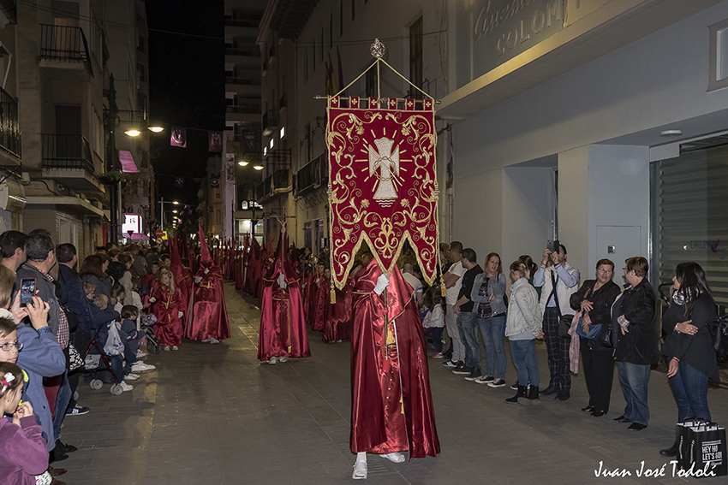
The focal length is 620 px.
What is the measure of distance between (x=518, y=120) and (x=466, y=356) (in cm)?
543

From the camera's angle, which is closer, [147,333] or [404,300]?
[404,300]

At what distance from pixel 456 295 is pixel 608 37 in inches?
178

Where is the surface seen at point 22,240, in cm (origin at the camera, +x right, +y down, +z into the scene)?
(-296, -1, 536)

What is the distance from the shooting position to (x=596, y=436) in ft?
21.0

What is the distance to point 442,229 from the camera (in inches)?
631

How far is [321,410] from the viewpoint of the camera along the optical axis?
24.8 feet

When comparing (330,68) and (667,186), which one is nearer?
(667,186)

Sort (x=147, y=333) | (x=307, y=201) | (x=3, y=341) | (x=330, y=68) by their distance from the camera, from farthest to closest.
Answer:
(x=307, y=201) > (x=330, y=68) > (x=147, y=333) > (x=3, y=341)

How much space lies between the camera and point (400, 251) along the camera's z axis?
18.7 feet

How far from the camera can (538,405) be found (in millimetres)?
7656

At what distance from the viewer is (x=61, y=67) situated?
1886cm

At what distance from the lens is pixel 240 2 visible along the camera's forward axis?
2106 inches

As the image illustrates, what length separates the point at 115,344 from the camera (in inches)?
333

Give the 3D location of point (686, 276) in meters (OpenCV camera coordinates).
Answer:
(2.98, 0.32, 5.71)

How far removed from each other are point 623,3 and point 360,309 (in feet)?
19.0

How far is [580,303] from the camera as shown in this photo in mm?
7355

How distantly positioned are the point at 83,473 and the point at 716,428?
5.44 m

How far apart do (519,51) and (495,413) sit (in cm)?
737

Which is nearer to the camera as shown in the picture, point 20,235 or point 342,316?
point 20,235

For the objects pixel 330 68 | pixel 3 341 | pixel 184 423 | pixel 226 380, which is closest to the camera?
pixel 3 341

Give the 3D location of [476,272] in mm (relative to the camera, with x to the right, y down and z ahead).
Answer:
(1685, 448, 9250)

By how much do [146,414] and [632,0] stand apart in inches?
318
